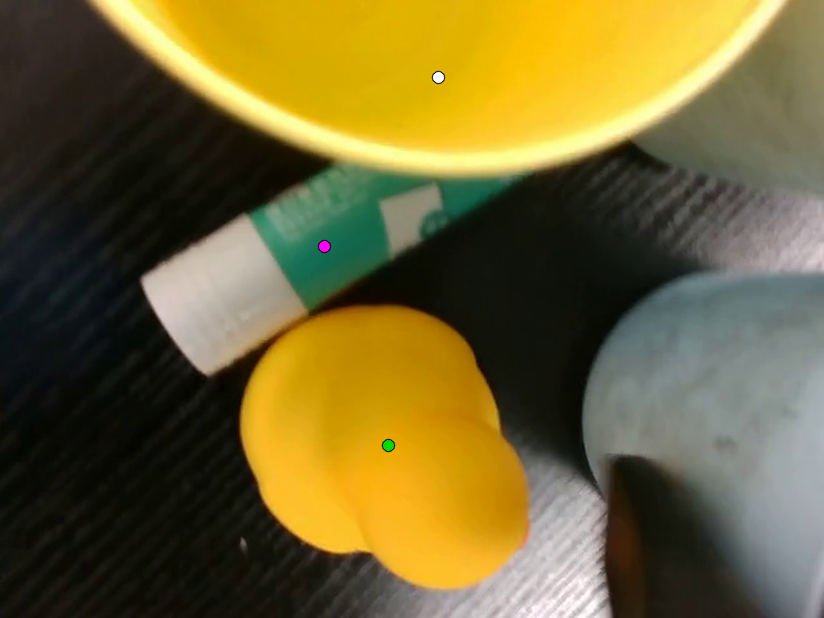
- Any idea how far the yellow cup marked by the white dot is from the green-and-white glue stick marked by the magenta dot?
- Around 0.037 metres
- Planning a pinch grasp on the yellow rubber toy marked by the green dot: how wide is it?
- Around 0.043 metres
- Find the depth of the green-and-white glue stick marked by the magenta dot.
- Around 0.129 metres
